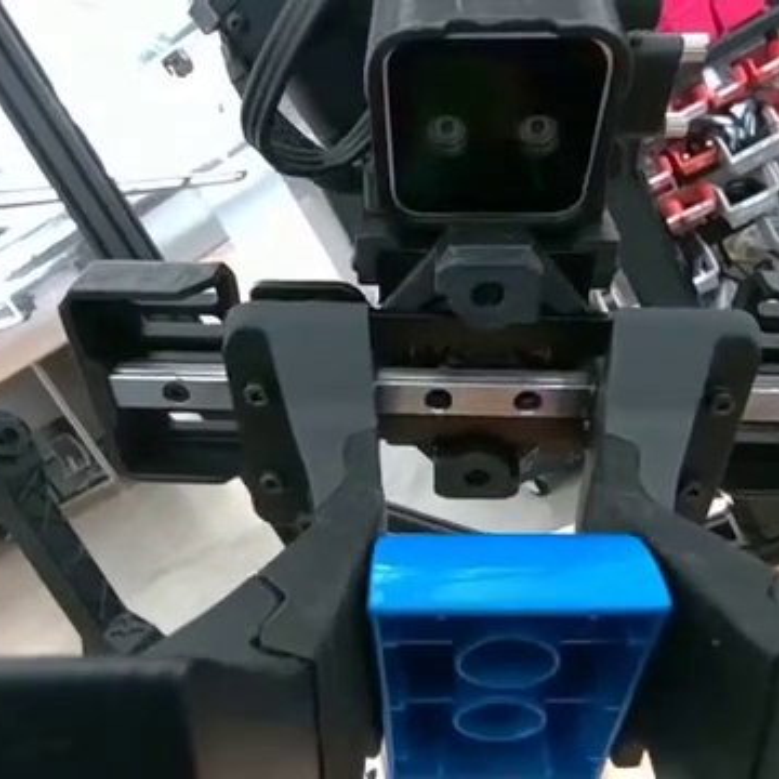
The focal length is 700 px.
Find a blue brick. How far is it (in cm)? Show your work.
Pixel: (516, 617)
Edges: (379, 656), (648, 656)
Apparent size = 648 − 379 = 269 px
Real size ≈ 3.0 cm
Distance from the camera = focal length × real size ÷ apparent size = 700 × 3.0 ÷ 269 = 7.8 cm
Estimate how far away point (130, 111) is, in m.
4.127
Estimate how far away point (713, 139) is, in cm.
192.4
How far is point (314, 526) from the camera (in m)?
0.087
